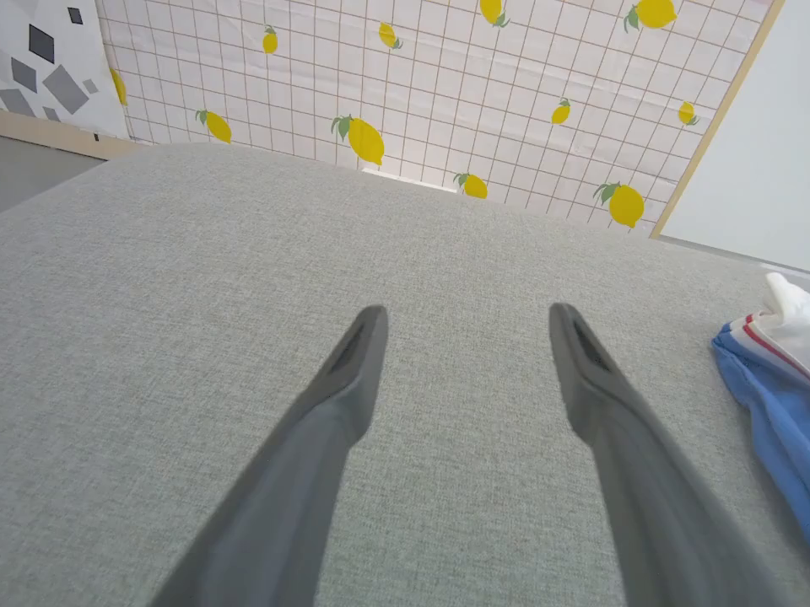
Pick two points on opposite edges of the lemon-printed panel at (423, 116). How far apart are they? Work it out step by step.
Physical span: about 125.0 cm
Opposite edges: (126, 116), (714, 116)
Span in pixels = 714 - 126 = 588 px
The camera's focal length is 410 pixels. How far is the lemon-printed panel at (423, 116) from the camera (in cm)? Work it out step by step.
Depth = focal length * physical span / span in pixels = 410 * 125.0 / 588 = 87.2 cm
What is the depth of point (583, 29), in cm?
71.9
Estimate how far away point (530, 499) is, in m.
0.174
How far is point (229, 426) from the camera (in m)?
0.176
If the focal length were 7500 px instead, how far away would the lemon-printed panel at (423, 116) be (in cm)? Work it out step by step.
Depth = focal length * physical span / span in pixels = 7500 * 125.0 / 588 = 1594.4 cm
